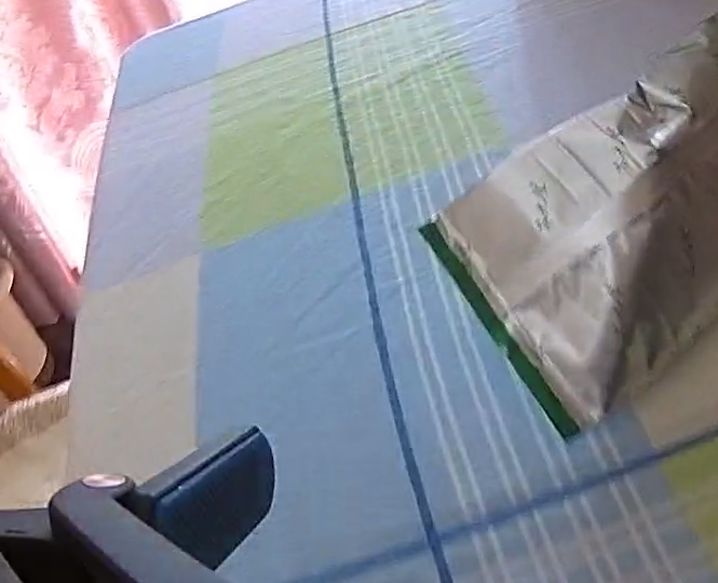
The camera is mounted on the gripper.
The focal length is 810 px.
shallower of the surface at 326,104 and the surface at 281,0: the surface at 326,104
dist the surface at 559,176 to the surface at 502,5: 0.245 metres
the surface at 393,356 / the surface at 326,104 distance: 0.187 metres
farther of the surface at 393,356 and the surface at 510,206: the surface at 393,356
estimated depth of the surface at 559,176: 0.245 metres
